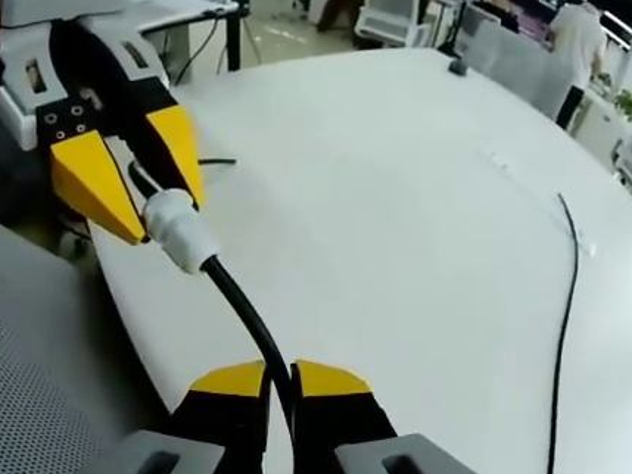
The camera is separated from the spot at (323, 102) by 52.5 cm.
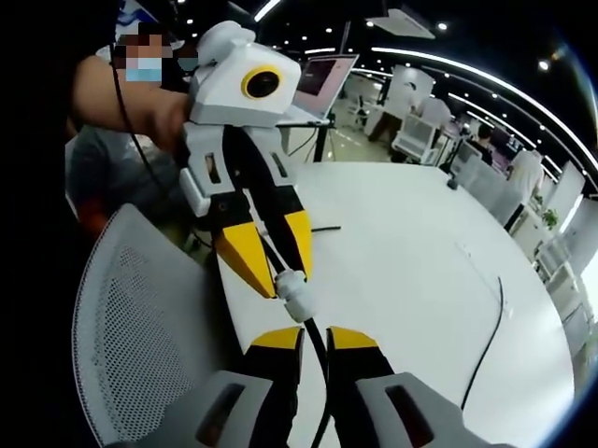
The camera is separated from the spot at (302, 231) by 14.2 cm.
